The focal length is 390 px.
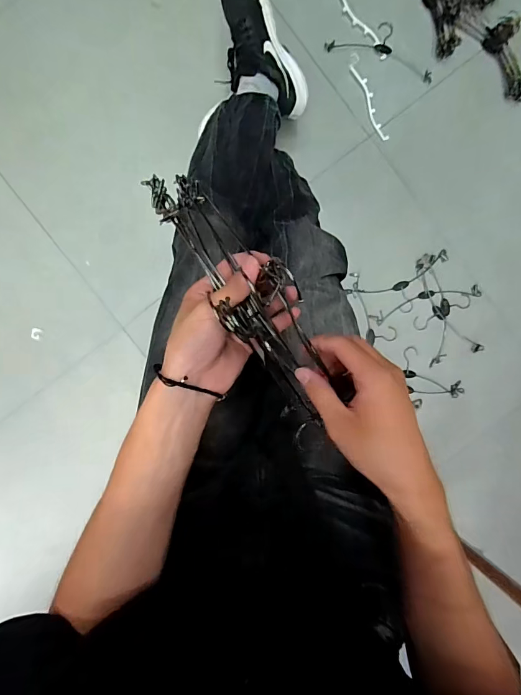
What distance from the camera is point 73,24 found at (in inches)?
37.86

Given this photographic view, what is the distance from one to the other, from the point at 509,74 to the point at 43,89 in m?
1.129

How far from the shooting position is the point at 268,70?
0.769 metres

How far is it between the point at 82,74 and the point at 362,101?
2.260ft

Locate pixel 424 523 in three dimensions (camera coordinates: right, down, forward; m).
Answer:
(0.131, 0.141, 0.309)

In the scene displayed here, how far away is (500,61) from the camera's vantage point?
92.7 cm

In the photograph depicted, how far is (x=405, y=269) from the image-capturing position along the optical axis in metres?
0.963

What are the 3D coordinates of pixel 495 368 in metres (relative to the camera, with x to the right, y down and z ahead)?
(0.586, 0.054, 0.963)

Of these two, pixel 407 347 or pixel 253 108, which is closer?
pixel 253 108

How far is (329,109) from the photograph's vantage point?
934 millimetres

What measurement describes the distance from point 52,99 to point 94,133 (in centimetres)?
13.5

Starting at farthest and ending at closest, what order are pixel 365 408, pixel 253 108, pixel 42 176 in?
pixel 42 176 → pixel 253 108 → pixel 365 408

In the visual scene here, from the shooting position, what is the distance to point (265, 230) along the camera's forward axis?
625 millimetres

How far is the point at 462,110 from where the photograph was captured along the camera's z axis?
95.2 cm

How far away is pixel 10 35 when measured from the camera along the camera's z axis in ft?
3.124

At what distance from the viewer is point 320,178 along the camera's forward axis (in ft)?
3.097

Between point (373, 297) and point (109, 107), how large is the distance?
2.620 feet

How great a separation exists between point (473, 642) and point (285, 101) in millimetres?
922

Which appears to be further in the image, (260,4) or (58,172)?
(58,172)

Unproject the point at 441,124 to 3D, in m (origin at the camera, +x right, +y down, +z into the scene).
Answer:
(0.448, -0.554, 0.956)

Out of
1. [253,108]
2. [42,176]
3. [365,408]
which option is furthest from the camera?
[42,176]

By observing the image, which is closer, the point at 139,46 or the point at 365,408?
the point at 365,408

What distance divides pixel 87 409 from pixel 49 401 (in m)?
0.089
